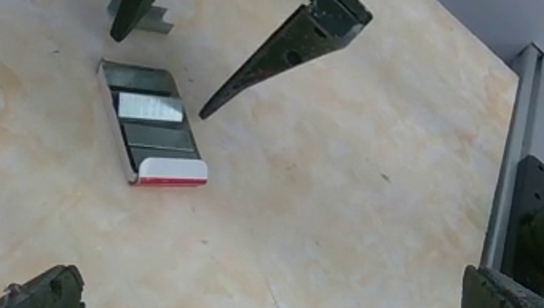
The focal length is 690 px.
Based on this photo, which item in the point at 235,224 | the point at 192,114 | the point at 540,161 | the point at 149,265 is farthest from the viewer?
the point at 540,161

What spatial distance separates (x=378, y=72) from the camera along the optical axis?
0.52 m

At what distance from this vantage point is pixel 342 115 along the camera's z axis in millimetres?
459

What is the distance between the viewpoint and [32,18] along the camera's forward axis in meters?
0.35

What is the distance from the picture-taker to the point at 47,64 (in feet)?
1.11

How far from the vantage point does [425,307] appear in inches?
15.47

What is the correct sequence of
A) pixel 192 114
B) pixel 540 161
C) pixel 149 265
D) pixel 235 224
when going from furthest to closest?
1. pixel 540 161
2. pixel 192 114
3. pixel 235 224
4. pixel 149 265

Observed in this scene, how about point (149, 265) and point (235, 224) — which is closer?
point (149, 265)

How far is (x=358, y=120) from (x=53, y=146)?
0.22 metres

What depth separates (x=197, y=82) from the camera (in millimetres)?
394

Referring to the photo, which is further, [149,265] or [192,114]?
[192,114]

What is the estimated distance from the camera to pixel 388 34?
0.56 metres

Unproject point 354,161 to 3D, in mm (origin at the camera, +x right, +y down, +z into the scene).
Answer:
(52, 5, 438)

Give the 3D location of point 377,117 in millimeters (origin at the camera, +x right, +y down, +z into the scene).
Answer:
(73, -25, 484)

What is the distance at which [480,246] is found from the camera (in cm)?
46.5

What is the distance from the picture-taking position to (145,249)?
0.31 metres

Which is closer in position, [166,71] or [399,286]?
[166,71]

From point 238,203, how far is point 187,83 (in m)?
0.08

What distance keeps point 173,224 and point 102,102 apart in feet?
0.23

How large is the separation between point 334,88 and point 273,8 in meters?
0.07

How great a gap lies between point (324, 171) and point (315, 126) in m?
0.04

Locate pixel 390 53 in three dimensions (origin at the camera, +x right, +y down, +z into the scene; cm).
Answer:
(9.2, -7.8, 54.7)
